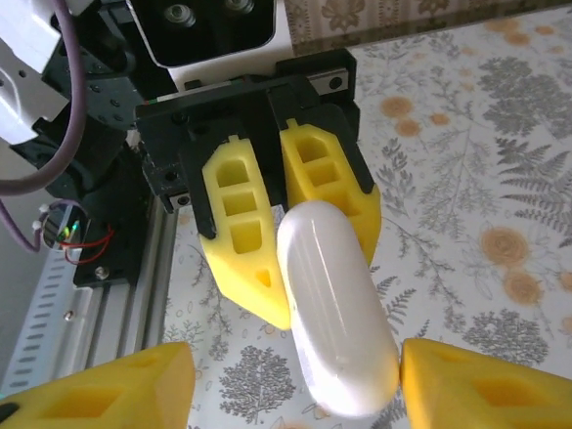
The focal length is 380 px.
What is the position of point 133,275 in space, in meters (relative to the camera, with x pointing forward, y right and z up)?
(0.396, -0.158, -0.063)

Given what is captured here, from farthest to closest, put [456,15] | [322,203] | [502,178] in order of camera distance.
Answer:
1. [456,15]
2. [502,178]
3. [322,203]

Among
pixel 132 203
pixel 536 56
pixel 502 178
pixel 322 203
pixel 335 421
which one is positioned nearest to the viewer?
pixel 322 203

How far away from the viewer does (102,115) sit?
0.245 m

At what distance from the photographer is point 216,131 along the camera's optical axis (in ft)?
0.460

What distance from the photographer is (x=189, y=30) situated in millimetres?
118

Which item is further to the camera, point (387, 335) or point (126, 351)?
point (126, 351)

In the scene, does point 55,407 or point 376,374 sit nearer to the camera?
point 55,407

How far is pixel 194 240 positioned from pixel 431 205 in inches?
9.83

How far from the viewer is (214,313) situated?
1.176 feet

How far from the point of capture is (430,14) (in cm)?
60.6

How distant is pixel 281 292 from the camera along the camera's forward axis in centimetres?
11.8

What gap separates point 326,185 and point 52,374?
1.165 ft

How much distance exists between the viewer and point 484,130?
42.3cm

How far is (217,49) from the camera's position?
0.418 ft

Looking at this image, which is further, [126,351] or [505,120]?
[505,120]

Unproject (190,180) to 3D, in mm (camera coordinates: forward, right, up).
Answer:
(133, -33, 12)

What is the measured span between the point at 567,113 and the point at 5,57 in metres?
0.533

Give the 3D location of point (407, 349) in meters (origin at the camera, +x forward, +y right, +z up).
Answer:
(0.087, 0.028, -0.031)

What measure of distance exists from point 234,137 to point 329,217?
0.168 ft

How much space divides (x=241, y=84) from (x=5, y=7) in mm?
155

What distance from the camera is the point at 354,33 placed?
24.71 inches

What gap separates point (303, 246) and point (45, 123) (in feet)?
0.980
